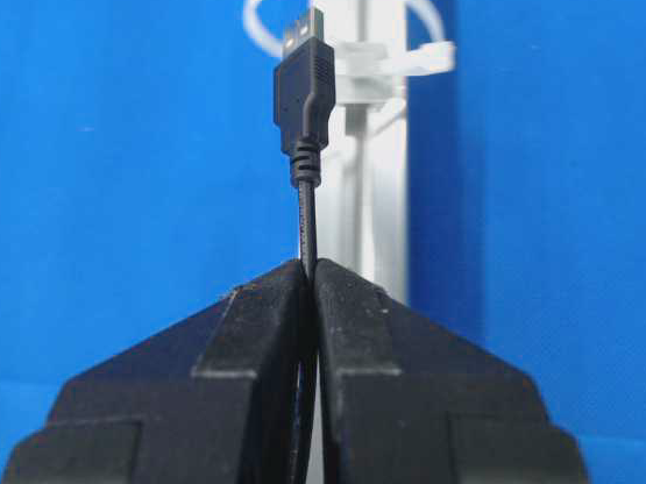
The depth of the dark plug at (303, 86) is 170 mm.
Of the two, point (154, 479) and point (347, 128), the one nearest the camera is point (154, 479).
Measured from the camera, point (534, 129) is 252 mm away.
From the lens, point (69, 348) is about 223 mm away.
Point (426, 9) appears at a camera distance of 191 mm.
Of point (234, 365) and point (329, 253), the one sitting further away is point (329, 253).
distance from point (234, 365) to the dark plug at (303, 86) is roughly 99 mm
